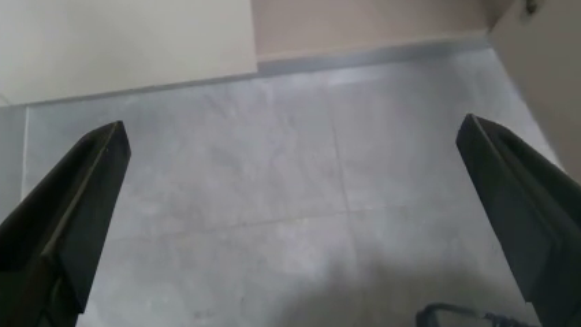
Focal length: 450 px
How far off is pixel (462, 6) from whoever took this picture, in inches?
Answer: 28.1 inches
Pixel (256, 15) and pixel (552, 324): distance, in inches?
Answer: 26.0 inches
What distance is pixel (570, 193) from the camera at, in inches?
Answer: 3.9 inches
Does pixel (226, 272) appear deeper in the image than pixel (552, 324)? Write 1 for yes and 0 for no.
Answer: 1
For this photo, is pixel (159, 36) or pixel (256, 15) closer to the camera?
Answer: pixel (159, 36)
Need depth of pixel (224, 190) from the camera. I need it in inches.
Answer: 29.3 inches
